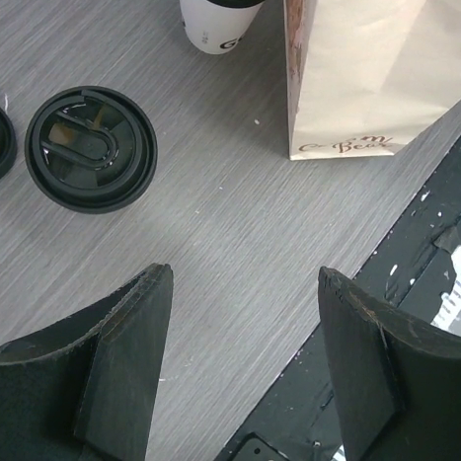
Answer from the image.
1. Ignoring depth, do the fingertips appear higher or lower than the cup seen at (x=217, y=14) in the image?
In the image, the fingertips appear lower than the cup seen at (x=217, y=14).
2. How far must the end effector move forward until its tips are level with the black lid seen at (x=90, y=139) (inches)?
5.2 inches.
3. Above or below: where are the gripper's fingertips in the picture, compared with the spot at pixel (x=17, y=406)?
The gripper's fingertips appear above the spot at pixel (x=17, y=406) in the picture.
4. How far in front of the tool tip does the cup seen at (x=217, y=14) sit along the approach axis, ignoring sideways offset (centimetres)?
Something like 25.4 centimetres.
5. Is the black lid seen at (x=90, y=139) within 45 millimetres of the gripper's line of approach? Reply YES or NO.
NO
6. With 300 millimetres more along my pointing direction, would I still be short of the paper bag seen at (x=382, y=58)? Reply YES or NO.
NO
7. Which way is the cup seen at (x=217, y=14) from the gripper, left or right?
Should be left.
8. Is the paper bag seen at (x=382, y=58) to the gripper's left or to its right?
Right for the paper bag seen at (x=382, y=58).
